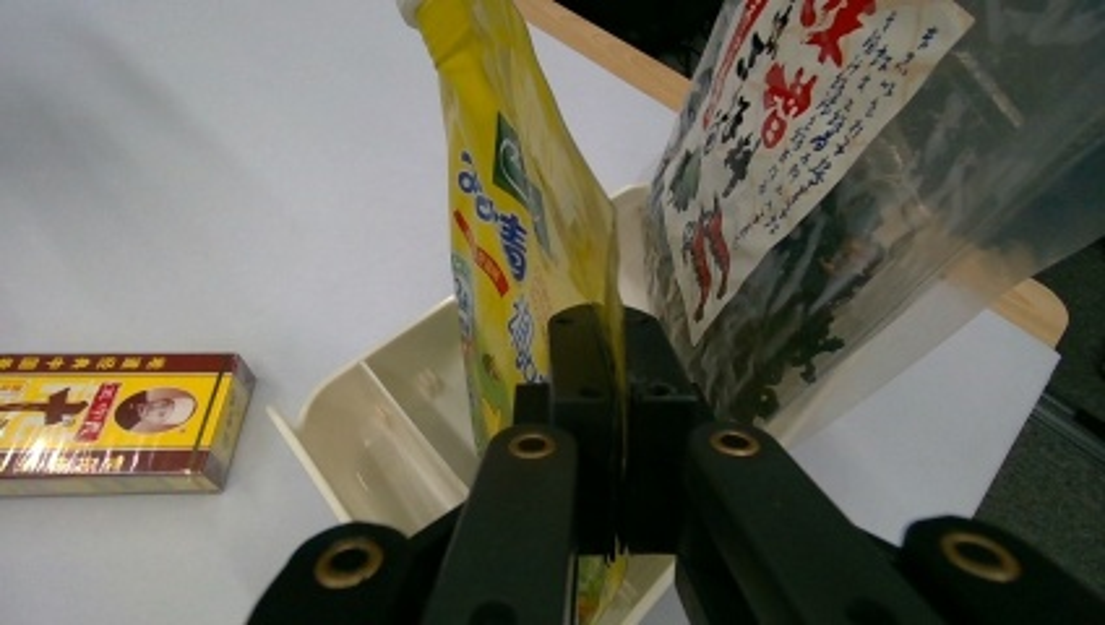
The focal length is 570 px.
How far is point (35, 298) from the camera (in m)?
0.30
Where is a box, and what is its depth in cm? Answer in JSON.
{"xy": [121, 423], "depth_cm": 24.3}
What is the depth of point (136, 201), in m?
0.35
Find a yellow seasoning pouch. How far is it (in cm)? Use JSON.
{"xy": [561, 261], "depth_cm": 11.0}
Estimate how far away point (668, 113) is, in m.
0.44
